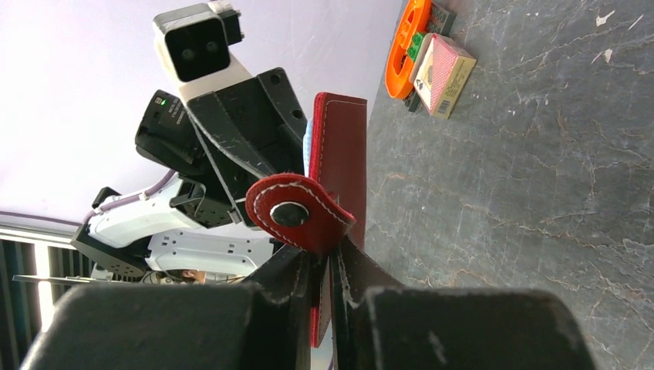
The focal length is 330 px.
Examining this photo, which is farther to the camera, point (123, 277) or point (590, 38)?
point (123, 277)

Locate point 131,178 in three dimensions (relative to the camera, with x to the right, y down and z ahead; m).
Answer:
(-0.468, -0.019, 0.801)

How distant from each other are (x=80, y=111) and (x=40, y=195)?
0.25 meters

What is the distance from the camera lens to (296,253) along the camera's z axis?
99 mm

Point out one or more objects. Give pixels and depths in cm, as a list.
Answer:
- small pinkish box (444,77): 33.8 cm

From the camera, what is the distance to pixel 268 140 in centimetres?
24.2

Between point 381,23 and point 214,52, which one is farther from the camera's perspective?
point 381,23

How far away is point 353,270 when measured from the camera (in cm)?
8.7

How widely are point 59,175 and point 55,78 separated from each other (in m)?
0.23

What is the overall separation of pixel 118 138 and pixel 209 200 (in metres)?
0.56

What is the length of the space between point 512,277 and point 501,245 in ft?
0.08

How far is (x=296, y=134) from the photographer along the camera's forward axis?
0.23 meters

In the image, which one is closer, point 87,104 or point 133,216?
point 133,216

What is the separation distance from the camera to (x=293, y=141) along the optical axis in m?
0.23

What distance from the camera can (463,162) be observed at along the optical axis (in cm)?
31.1

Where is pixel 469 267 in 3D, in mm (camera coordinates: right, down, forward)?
(118, 66, 272)

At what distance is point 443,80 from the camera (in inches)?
13.33

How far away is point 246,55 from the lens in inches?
28.10
